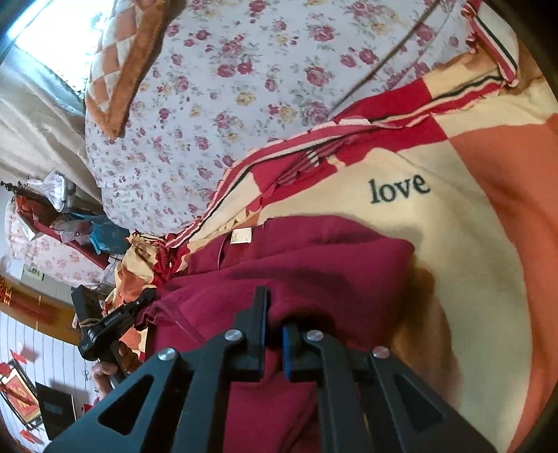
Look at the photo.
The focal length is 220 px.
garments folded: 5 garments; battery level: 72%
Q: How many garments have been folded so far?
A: 5 garments
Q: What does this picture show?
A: A gripper's view of a maroon garment lying on a colorful bed cloth, with a floral fabric next to it.
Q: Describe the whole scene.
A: A maroon garment lies folded on a bed covered with a yellow, red and orange cloth, with a pale floral fabric beside it. Black gripper parts show along the bottom edge, and another black device with a hand near it is at the left. More household items are in the cluttered background on the left.
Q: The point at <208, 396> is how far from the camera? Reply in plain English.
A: The depth is 1.9 inches.
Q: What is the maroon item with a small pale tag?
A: A folded piece of clothing
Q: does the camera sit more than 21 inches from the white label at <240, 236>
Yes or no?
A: No.
